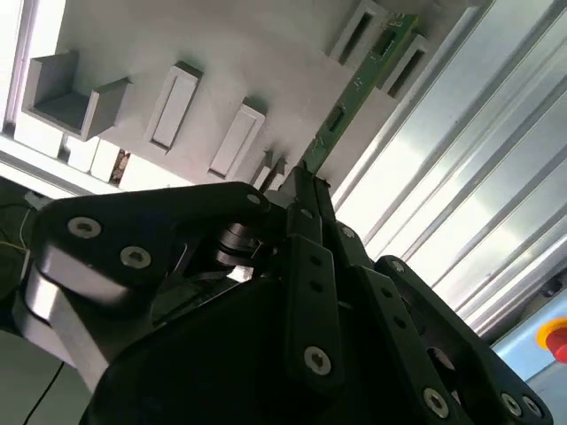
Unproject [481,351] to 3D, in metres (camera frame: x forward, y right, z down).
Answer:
(0.096, 0.055, 0.039)

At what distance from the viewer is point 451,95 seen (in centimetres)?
23.4

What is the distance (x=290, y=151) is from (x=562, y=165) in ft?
0.66

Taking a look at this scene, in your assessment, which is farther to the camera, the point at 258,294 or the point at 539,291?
the point at 539,291

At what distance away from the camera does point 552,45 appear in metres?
0.22

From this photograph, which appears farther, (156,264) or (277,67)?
(277,67)

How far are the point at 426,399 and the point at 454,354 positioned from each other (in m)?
0.04

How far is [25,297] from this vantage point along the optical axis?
0.253 ft

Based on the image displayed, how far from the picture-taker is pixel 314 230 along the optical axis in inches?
4.72

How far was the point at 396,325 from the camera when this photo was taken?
8.4 cm

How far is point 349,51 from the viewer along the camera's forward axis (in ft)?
0.65

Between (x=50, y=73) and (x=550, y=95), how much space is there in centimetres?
31.6

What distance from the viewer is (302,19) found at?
0.21 m

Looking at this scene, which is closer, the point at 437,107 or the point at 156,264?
the point at 156,264

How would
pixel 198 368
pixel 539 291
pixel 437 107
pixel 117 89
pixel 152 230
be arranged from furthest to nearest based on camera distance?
pixel 539 291
pixel 437 107
pixel 117 89
pixel 152 230
pixel 198 368

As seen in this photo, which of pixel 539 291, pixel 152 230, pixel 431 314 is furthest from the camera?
pixel 539 291

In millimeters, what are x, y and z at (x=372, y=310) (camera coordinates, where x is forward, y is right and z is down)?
(88, 23, 25)

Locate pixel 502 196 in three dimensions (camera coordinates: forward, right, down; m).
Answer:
(0.269, 0.170, -0.011)

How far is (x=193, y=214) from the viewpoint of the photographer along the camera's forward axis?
9.6 cm

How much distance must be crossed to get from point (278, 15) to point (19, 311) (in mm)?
197

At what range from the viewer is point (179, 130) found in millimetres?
240

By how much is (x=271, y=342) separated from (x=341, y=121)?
0.12m

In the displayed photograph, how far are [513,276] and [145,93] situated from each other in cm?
33.3
